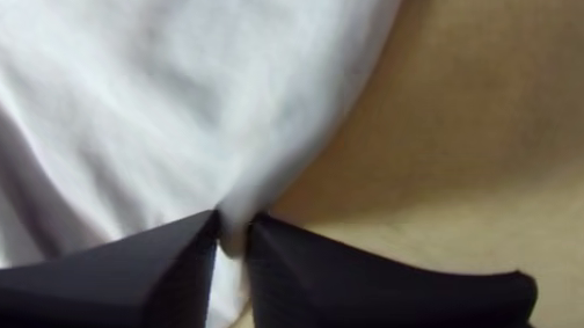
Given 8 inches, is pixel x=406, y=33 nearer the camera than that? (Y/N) Y
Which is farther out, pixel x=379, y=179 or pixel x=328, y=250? pixel x=379, y=179
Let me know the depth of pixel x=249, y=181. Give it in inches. 4.0 inches
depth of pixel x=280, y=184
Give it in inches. 4.0 inches
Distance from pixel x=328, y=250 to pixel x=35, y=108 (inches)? 3.8 inches
